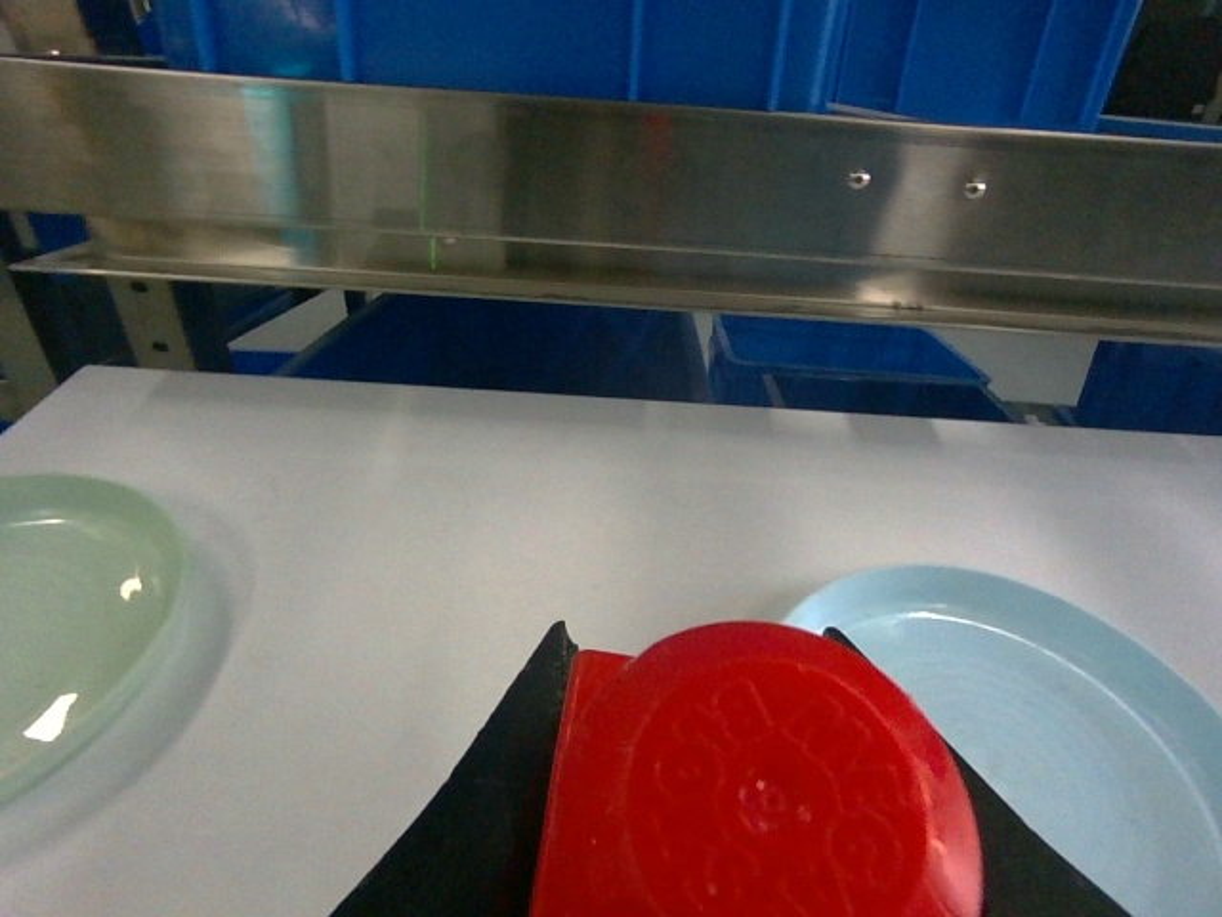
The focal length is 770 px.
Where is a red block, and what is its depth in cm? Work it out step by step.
Pixel: (755, 784)
Opposite edges: (554, 768), (957, 768)
Size in pixels = 957 - 554 = 403 px
Real size ~ 3.5 cm
Depth = focal length * real size / size in pixels = 770 * 3.5 / 403 = 6.7 cm
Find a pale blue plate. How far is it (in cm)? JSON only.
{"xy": [1079, 709], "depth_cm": 31.0}
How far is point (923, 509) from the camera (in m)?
0.419
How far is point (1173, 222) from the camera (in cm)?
38.2
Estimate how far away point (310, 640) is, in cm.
31.8
